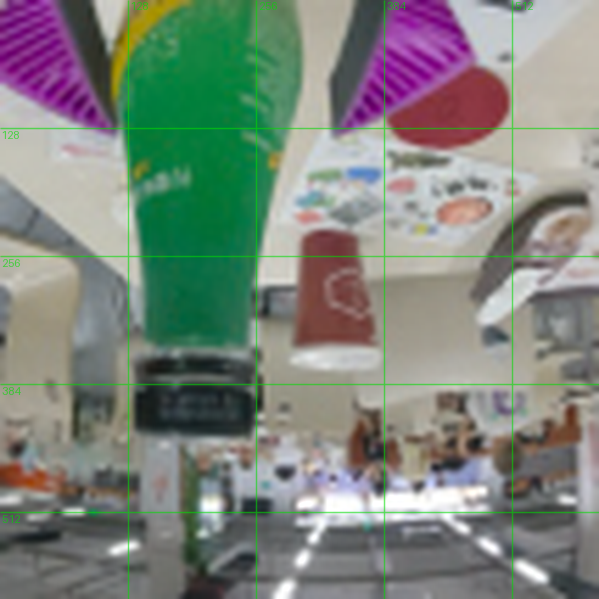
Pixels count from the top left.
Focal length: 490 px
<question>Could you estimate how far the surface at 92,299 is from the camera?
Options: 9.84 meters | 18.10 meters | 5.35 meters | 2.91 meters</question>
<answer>2.91 meters</answer>
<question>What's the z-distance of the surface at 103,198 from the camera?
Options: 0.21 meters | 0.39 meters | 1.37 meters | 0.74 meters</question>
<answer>0.39 meters</answer>
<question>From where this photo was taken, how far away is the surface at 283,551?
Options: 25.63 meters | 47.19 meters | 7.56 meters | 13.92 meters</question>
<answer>7.56 meters</answer>
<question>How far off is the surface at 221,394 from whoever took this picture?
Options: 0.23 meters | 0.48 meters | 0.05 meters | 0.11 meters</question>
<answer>0.11 meters</answer>
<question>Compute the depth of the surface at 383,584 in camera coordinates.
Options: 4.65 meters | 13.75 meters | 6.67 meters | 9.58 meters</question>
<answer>6.67 meters</answer>
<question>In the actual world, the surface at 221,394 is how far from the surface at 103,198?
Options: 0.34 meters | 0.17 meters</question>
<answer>0.34 meters</answer>
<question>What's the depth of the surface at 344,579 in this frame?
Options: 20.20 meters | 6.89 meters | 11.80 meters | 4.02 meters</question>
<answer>6.89 meters</answer>
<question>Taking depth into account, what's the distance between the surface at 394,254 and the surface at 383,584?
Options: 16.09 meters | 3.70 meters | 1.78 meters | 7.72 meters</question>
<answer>7.72 meters</answer>
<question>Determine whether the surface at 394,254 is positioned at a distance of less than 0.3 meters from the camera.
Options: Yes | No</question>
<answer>No</answer>
